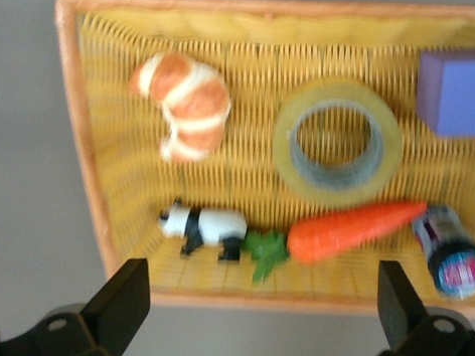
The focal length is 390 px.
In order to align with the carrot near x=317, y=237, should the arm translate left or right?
For the carrot near x=317, y=237, it's right.

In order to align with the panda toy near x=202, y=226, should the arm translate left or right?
For the panda toy near x=202, y=226, it's left.

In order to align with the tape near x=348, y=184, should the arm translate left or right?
For the tape near x=348, y=184, it's right.

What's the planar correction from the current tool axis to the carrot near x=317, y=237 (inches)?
Move the gripper 1.5 inches right and 2.3 inches down.

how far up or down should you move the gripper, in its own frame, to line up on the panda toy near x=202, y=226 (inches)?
Move 1.9 inches down.

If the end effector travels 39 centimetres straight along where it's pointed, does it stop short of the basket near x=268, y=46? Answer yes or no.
No.

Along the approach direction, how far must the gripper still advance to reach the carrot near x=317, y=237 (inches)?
Close to 8.5 inches.

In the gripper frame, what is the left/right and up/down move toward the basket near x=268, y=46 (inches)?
You'd move 0.3 inches left and 5.0 inches up.

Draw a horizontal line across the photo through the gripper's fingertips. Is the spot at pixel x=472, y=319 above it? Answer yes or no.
No.

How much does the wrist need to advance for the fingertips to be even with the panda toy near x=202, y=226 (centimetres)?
Approx. 21.9 centimetres.

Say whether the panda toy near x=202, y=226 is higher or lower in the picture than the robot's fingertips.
In the picture, the panda toy near x=202, y=226 appears higher than the robot's fingertips.

